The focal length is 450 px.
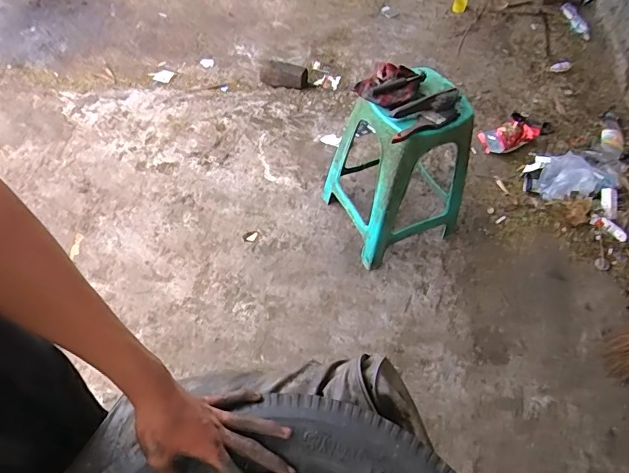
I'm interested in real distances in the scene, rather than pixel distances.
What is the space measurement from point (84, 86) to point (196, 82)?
46.3 centimetres

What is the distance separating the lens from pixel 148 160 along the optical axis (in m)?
1.617

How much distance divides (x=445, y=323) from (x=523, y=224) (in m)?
0.459

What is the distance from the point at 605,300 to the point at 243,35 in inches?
74.23

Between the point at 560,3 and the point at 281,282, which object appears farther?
the point at 560,3

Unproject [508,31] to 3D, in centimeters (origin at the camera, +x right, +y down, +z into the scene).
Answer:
(95.6, -100.7, 222.2)

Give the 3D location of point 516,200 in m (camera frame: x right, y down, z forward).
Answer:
(0.685, -0.122, 1.534)

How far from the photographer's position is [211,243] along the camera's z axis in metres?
1.408

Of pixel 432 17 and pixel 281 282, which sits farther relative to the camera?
pixel 432 17

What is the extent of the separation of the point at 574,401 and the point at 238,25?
7.017 ft

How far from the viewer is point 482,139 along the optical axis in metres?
1.666

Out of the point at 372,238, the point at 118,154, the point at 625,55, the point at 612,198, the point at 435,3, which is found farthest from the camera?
the point at 435,3

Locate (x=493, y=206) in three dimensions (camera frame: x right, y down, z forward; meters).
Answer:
(0.607, -0.103, 1.534)

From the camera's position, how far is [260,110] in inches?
73.87

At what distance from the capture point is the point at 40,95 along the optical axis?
1876 mm

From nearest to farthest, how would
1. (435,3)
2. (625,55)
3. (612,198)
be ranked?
(612,198)
(625,55)
(435,3)

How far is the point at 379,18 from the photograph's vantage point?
225.2 centimetres

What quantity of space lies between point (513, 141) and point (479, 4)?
3.361 feet

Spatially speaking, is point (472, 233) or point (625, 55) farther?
point (625, 55)

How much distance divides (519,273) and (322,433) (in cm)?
112.4

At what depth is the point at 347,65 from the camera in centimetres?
195.6

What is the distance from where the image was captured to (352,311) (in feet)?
4.240

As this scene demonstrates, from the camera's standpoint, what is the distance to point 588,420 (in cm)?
116.9
